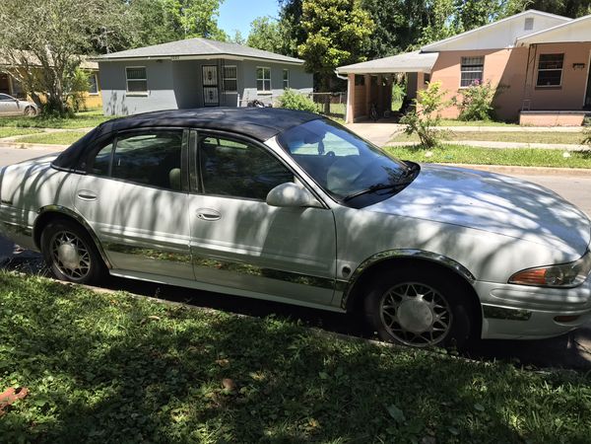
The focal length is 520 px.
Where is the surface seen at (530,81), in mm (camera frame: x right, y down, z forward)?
(9808, -5860, 21531)

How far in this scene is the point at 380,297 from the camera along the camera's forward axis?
11.3 ft

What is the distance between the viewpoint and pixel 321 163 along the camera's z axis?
392 centimetres

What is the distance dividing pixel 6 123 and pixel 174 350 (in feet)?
77.2

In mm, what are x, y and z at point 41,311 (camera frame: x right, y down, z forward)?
(-1840, 647, 3740)

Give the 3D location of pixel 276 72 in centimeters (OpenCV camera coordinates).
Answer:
(-110, -857, 2962)

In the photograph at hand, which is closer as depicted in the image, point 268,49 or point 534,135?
point 534,135

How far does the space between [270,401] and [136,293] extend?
7.50 ft

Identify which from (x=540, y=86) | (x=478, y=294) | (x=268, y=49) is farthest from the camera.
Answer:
(x=268, y=49)

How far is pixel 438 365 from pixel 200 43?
82.5 feet

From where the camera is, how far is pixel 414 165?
468cm

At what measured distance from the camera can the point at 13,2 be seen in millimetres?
20516

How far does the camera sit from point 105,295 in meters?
4.18

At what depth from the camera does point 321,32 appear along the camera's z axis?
27.5 meters

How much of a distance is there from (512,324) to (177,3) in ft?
175

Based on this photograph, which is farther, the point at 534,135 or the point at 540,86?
the point at 540,86

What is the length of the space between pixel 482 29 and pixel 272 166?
69.1 feet

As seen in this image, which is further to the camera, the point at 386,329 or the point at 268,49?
the point at 268,49

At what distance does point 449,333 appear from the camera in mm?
3309

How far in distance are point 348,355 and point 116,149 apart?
2573 millimetres

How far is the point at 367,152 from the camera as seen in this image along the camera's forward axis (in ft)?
14.5

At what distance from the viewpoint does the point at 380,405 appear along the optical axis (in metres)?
2.68

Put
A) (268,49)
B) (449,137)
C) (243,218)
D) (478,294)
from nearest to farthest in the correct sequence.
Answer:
(478,294) < (243,218) < (449,137) < (268,49)
